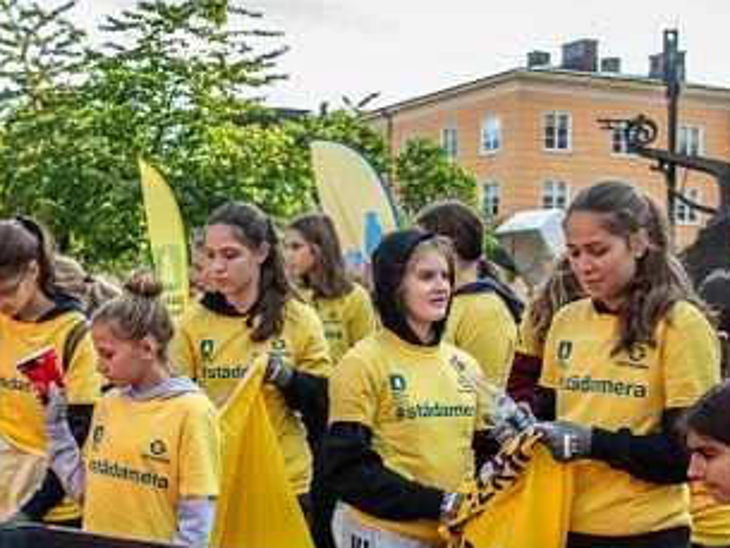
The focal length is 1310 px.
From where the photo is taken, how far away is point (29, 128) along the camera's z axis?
21.0m

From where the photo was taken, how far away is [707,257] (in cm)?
1423

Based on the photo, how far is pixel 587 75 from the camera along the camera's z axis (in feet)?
212

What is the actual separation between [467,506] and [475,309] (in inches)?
72.1

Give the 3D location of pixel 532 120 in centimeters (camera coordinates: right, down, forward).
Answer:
(758, -697, 6312)

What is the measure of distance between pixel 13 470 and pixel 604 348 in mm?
2239

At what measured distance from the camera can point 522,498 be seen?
11.8 ft

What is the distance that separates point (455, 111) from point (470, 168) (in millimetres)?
3205

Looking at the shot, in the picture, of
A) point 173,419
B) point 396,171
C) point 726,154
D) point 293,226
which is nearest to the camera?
point 173,419

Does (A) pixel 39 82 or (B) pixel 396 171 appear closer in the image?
(A) pixel 39 82

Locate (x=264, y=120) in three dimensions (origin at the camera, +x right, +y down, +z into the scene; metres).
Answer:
(-2.13, -3.19, 27.72)

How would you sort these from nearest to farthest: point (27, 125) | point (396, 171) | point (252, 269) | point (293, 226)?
point (252, 269) → point (293, 226) → point (27, 125) → point (396, 171)

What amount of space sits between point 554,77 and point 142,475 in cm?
6117

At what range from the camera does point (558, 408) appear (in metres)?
3.98

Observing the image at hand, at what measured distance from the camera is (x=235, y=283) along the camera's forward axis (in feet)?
15.7

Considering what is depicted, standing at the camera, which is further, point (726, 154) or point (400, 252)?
point (726, 154)

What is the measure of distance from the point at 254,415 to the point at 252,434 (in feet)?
0.22

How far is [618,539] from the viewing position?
143 inches

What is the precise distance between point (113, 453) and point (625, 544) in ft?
5.04

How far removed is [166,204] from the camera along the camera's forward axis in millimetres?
8423

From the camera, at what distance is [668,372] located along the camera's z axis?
3.71 m

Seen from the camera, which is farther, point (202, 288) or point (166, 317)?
point (202, 288)

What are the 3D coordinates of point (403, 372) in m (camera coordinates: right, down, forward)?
(0.11, 0.30, 4.00)
